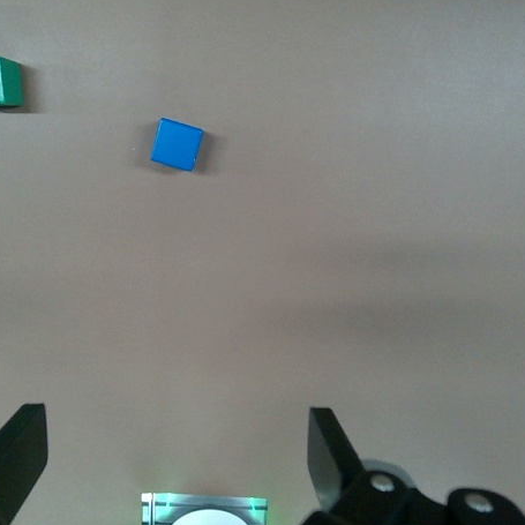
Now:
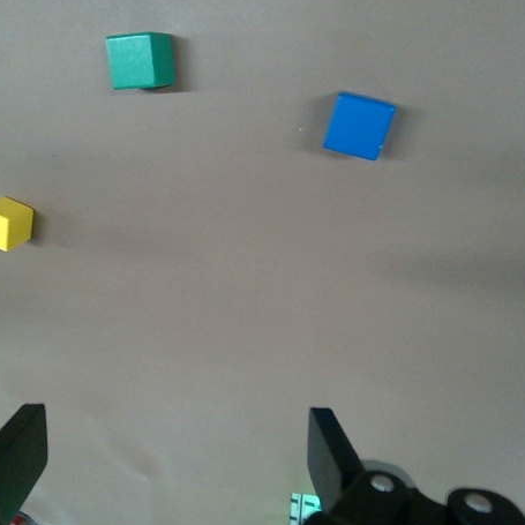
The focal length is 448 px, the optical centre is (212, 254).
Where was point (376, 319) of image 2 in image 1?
[203, 310]
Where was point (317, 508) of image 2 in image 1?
[165, 506]
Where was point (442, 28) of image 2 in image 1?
[233, 78]
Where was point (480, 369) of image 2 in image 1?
[285, 346]
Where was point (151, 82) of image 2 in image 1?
[0, 100]
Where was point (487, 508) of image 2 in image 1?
on the gripper
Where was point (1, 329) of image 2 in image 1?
out of view
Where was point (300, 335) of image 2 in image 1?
[141, 332]
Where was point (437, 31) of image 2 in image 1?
[230, 80]
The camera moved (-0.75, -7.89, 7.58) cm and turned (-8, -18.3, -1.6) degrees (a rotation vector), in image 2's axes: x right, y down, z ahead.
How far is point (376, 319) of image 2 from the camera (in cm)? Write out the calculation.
Match in image 1: (203, 310)
Lens distortion: small
With the camera's turn undone = (203, 310) rotated by (8, 18.3, 1.6) degrees = (349, 250)
Disparity in y = 250 - 319 = -69 px
Pixels from centre = 250 - 254 = -4 px
Depth = (focal length · move down - pixels from centre · move ahead) / disparity = (448 · (-7.89) - (-4) · 7.58) / (-69) = (-3534.72 - (-30.32)) / (-69) = -3504.4 / (-69) = 50.8 cm
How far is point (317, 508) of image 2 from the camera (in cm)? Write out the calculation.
Match in image 1: (165, 506)
Lens distortion: small
With the camera's turn undone = (165, 506) rotated by (8, 18.3, 1.6) degrees = (302, 433)
Disparity in y = 433 - 508 = -75 px
Pixels from centre = 433 - 254 = 179 px
Depth = (focal length · move down - pixels from centre · move ahead) / disparity = (448 · (-7.89) - 179 · 7.58) / (-75) = (-3534.72 - 1356.82) / (-75) = -4891.54 / (-75) = 65.2 cm
